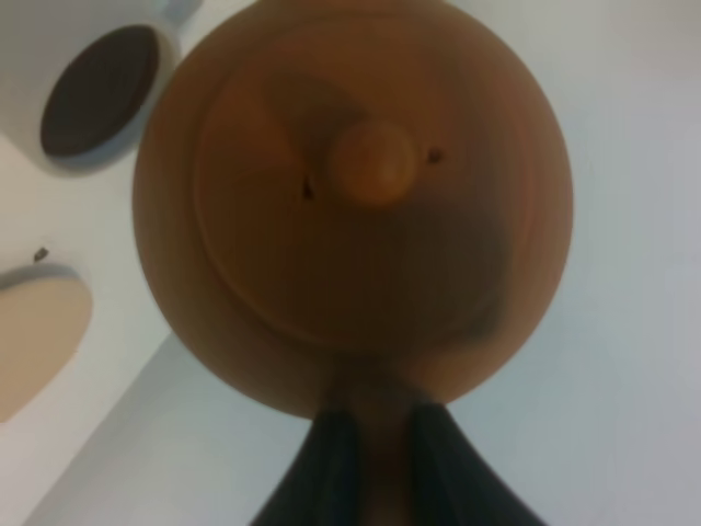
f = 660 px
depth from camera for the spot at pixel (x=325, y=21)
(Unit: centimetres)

About 12.1 centimetres

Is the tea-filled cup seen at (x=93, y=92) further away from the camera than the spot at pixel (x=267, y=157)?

Yep

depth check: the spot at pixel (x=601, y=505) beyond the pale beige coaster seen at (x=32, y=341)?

Yep

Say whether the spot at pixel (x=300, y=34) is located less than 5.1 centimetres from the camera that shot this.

Nope

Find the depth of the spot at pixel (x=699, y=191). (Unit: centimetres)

About 42.0 centimetres

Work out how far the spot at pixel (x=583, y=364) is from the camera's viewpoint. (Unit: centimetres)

About 45.3 centimetres

